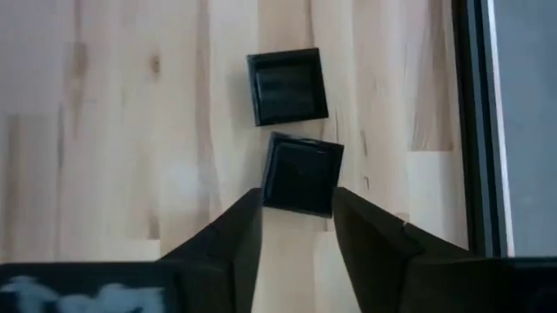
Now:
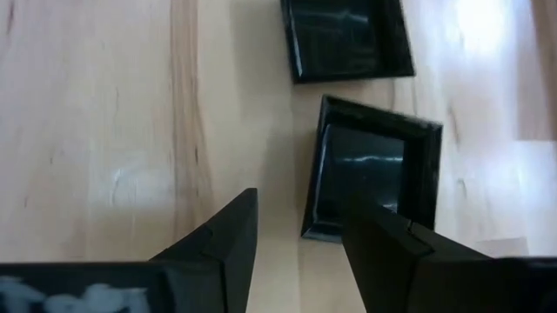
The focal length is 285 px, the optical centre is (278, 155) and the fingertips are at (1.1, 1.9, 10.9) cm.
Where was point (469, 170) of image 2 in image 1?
[373, 171]
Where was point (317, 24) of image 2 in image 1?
[272, 89]
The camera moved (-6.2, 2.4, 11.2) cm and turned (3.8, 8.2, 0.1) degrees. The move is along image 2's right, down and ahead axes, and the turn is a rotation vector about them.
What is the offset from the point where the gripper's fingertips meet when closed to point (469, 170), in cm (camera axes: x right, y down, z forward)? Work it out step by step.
Match in image 1: (373, 171)
Lens distortion: small
Without the rotation = (373, 171) rotated by (-3.8, -8.2, -0.1) degrees = (330, 189)
Disparity in x = 330 - 469 = -139 px
Pixels from centre = 330 - 278 = 52 px
Depth = (focal length · move right - pixels from centre · move ahead) / disparity = (285 · (-6.2) - 52 · 11.2) / (-139) = (-1767 - 582.4) / (-139) = -2349.4 / (-139) = 16.9 cm
Right of the camera ≈ 11.5 cm
Down from the camera ≈ 0.9 cm
From the fingertips = (right, down, depth) - fingertips = (11.5, 0.9, 16.9) - (1.1, 1.9, 10.9) = (10.4, -1.0, 6.0) cm
Between the fingers? no
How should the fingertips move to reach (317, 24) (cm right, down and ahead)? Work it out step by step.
Match in image 1: (272, 89)
Lens distortion: small
Without the rotation = (272, 89) rotated by (-3.8, -8.2, -0.1) degrees = (231, 108)
Disparity in x = 231 - 317 = -86 px
Pixels from centre = 231 - 278 = -47 px
Depth = (focal length · move right - pixels from centre · move ahead) / disparity = (285 · (-6.2) - (-47) · 11.2) / (-86) = (-1767 - (-526.4)) / (-86) = -1240.6 / (-86) = 14.4 cm
Right of the camera = (x - centre x) · depth / focal length = (317 - 278) · 14.4 / 285 = 2.0 cm
Down from the camera = (y - centre y) · depth / focal length = (24 - 155) · 14.4 / 285 = -6.6 cm
From the fingertips = (right, down, depth) - fingertips = (2.0, -6.6, 14.4) - (1.1, 1.9, 10.9) = (0.9, -8.5, 3.5) cm
Between the fingers? no
